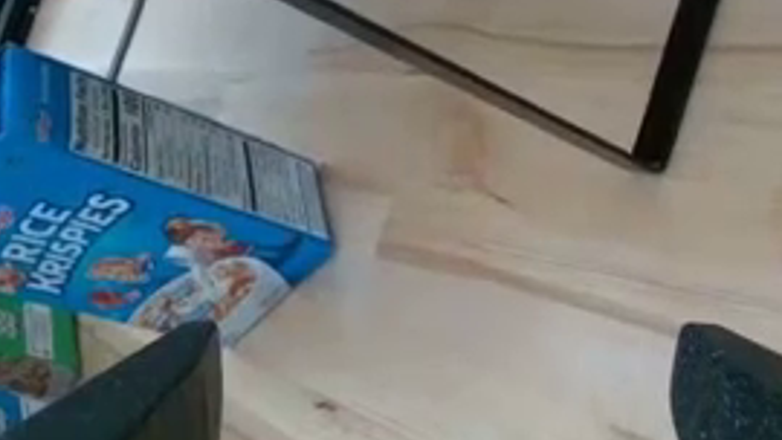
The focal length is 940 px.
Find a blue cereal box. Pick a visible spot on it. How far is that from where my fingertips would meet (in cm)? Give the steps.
Where the fingertips would meet: at (457, 365), depth ~ 10.9 cm
Blue cereal box: at (105, 209), depth ~ 29.1 cm
Ahead = object depth - fingertip depth = 29.1 - 10.9 = 18.2 cm
Right of the fingertips ~ -9.1 cm
Down from the fingertips ~ -1.7 cm
Straight-line distance = sqrt(ahead**2 + right**2 + down**2) = sqrt(18.2**2 + (-9.1)**2 + (-1.7)**2) = 20.4 cm
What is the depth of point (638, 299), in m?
0.225
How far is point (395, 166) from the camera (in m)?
0.317
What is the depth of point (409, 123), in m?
0.317
